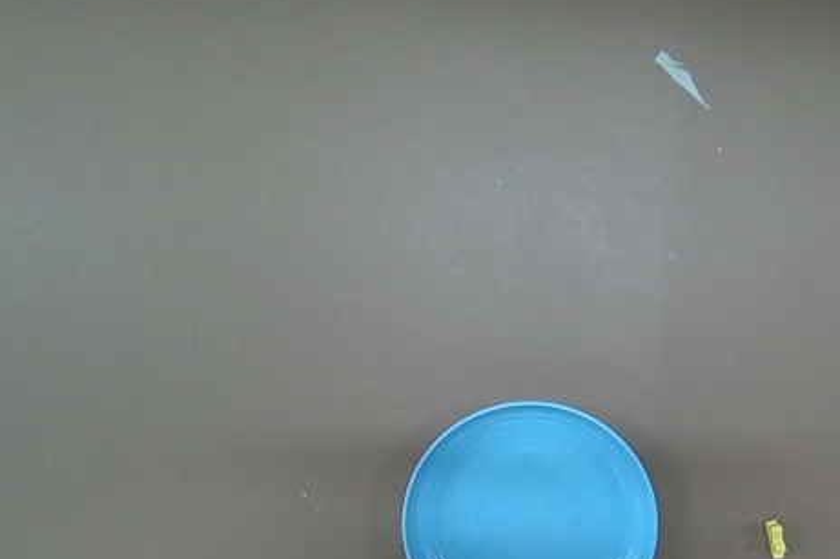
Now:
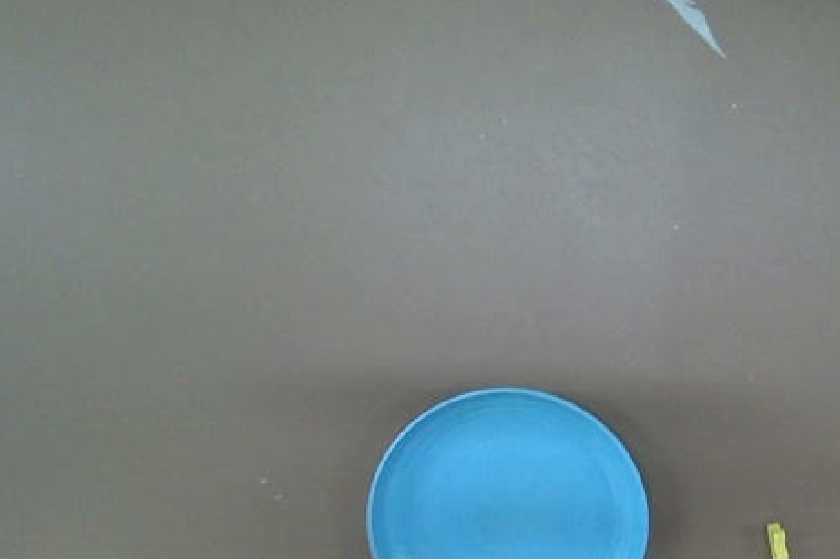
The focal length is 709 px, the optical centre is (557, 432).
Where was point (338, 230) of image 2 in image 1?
[373, 266]
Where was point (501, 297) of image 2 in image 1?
[519, 321]
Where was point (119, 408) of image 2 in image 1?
[175, 430]
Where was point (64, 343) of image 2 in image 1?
[127, 372]
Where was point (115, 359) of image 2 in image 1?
[173, 386]
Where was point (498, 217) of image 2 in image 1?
[515, 251]
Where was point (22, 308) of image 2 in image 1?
[91, 342]
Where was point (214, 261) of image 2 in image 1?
[262, 296]
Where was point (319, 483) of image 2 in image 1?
[356, 494]
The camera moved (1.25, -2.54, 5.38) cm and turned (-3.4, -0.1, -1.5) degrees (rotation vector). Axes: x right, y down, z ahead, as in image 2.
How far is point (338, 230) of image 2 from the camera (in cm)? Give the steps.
Same point in image 1: (373, 266)
Lens distortion: small
Without the rotation = (373, 266) rotated by (3.4, 0.1, 1.5) degrees = (376, 216)
Parallax in x = 376 - 338 = 38 px
Pixels from centre = 376 - 557 = -181 px
Depth = (focal length * move right - pixels from centre * move ahead) / parallax = (709 * 1.25 - (-181) * 5.38) / 38 = (886.25 - (-973.78)) / 38 = 1860.03 / 38 = 48.9 cm
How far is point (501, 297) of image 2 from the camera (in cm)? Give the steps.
Same point in image 1: (519, 321)
Lens distortion: small
Without the rotation = (519, 321) rotated by (3.4, 0.1, 1.5) degrees = (523, 277)
Parallax in x = 523 - 501 = 22 px
Pixels from centre = 523 - 557 = -34 px
Depth = (focal length * move right - pixels from centre * move ahead) / parallax = (709 * 1.25 - (-34) * 5.38) / 22 = (886.25 - (-182.92)) / 22 = 1069.17 / 22 = 48.6 cm
